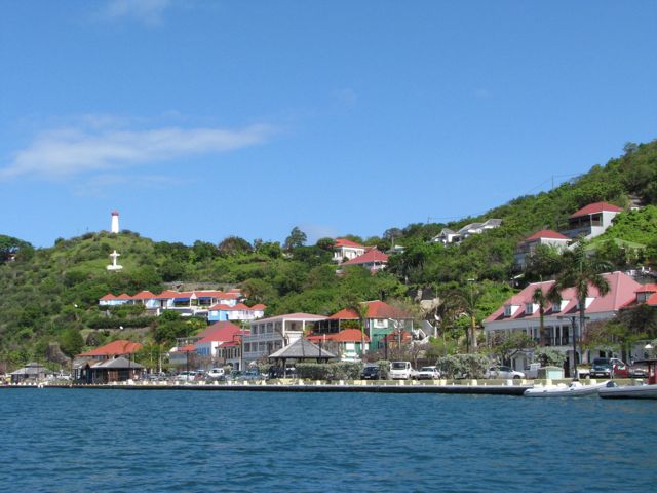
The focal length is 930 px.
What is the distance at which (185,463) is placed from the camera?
32.8 metres

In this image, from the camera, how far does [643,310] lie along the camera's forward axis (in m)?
70.6

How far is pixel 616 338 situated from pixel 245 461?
4719 cm

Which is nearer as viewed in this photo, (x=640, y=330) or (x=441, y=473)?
(x=441, y=473)

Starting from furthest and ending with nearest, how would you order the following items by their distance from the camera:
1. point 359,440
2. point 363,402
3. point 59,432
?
point 363,402
point 59,432
point 359,440

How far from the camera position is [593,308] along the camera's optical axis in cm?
7944

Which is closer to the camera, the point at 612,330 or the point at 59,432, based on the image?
the point at 59,432

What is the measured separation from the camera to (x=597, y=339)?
242ft

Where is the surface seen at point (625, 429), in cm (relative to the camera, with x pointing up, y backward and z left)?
(-761, -3869, -1235)

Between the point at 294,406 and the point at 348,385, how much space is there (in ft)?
54.2

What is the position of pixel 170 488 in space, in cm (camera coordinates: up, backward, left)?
(-717, -2759, 467)

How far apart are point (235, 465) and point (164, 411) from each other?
3059 cm

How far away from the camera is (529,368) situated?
72688 millimetres

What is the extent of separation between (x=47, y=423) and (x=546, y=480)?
34.9 metres

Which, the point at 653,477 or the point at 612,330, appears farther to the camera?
the point at 612,330

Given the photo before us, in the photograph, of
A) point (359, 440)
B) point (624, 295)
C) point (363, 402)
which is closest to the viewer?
point (359, 440)

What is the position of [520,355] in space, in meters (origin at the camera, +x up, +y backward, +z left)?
(-9.37, -79.75, -16.49)

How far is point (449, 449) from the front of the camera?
3500cm

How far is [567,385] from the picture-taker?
59.3 m

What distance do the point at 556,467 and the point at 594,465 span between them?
123cm

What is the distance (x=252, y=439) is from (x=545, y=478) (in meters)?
16.5

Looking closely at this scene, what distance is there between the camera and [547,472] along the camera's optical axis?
28609mm

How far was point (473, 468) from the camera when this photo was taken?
30016 millimetres
